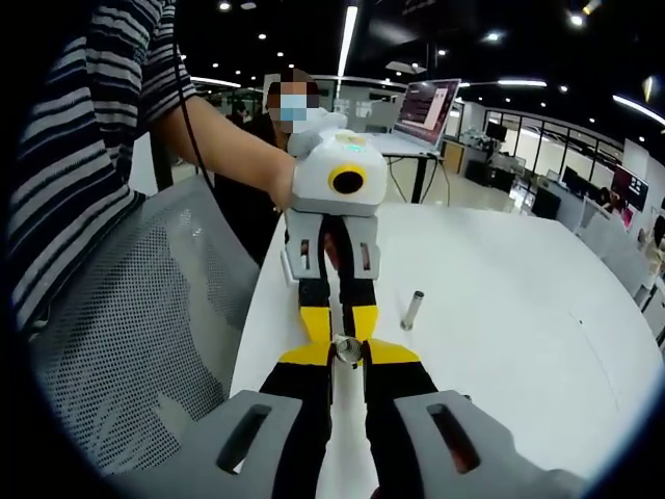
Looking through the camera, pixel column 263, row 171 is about 23.5 cm away.
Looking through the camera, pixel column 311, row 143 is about 15.6 cm away.
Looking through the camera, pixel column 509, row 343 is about 22.0 cm away.
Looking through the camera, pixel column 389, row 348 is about 9.6 cm away.
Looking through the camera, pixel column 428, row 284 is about 32.8 cm away.
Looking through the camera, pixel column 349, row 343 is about 12.3 cm away.
